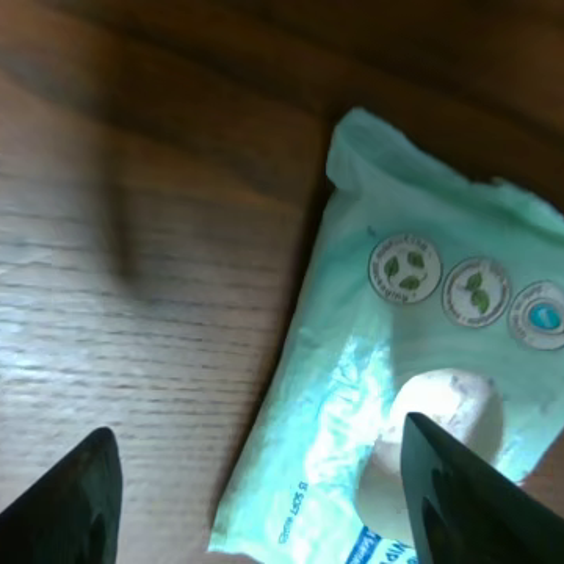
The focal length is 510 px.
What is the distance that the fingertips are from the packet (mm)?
65
